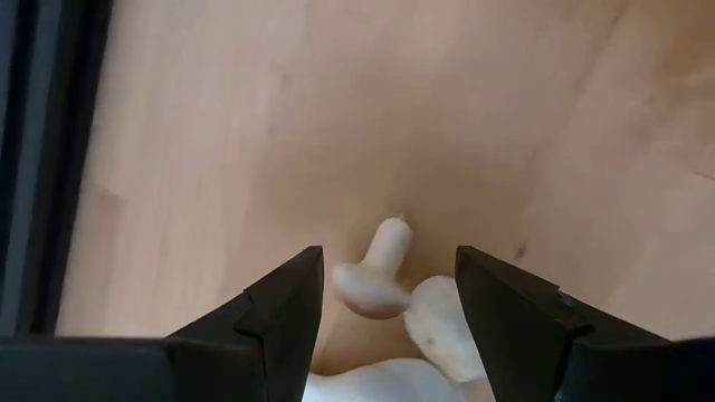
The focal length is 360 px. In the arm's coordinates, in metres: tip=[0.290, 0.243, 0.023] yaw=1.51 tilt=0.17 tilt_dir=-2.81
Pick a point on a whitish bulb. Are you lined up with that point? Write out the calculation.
Whitish bulb: pixel (441, 328)
Where the gripper would land: (392, 251)
Offset right in the picture ≈ 0.016 m
Offset up in the picture ≈ -0.024 m
Picture right, in the arm's axes = (cos(yaw), sin(yaw)) = (cos(1.51), sin(1.51)) = (0.061, 0.998)
Picture up, in the arm's axes = (-sin(yaw), cos(yaw)) = (-0.998, 0.061)
Move = offset right × picture right + offset up × picture up = 0.016 × (0.061, 0.998) + (-0.024) × (-0.998, 0.061) = (0.025, 0.015) m
Goal = tip + move = (0.290, 0.243) + (0.025, 0.015) = (0.315, 0.258) m
Length of the move = √(0.025² + 0.015²) = 0.029 m
Lined up (within 0.02 m)? 0.029 ≥ 0.02, so no
